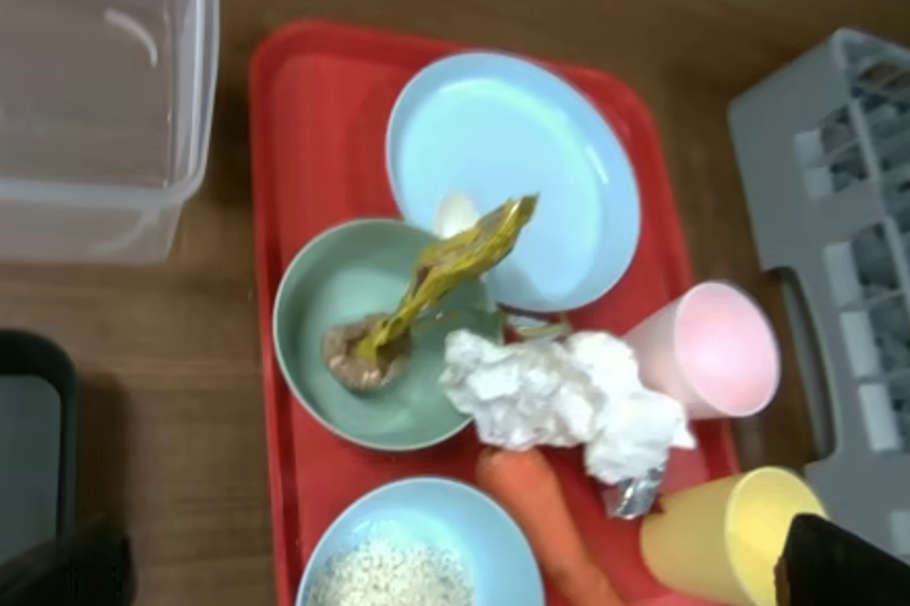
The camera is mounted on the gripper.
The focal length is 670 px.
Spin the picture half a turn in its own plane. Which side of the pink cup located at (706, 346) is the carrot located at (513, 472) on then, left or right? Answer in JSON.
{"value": "right"}

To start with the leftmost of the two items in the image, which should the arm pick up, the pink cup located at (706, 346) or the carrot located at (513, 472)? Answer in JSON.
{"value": "the carrot"}

